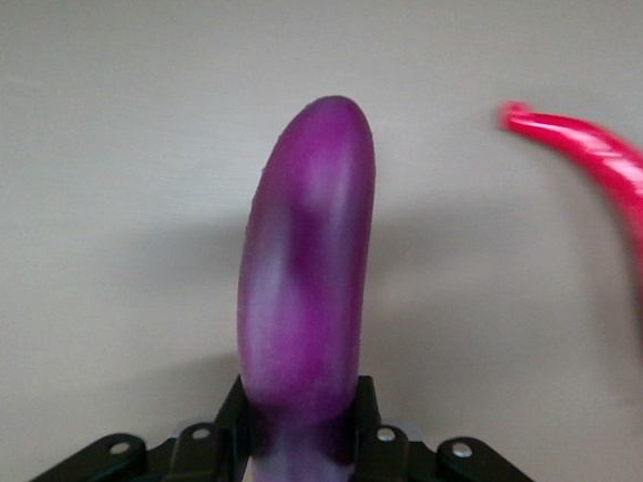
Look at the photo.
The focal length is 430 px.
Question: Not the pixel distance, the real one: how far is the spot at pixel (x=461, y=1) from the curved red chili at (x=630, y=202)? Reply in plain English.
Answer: About 11.5 centimeters.

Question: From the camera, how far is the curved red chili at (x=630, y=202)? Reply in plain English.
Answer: It's about 18.2 centimeters away.

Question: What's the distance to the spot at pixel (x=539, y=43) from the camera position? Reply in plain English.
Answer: The depth is 19.1 centimeters.

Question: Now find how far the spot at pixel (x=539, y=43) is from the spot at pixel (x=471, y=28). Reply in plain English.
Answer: It's about 3.2 centimeters.

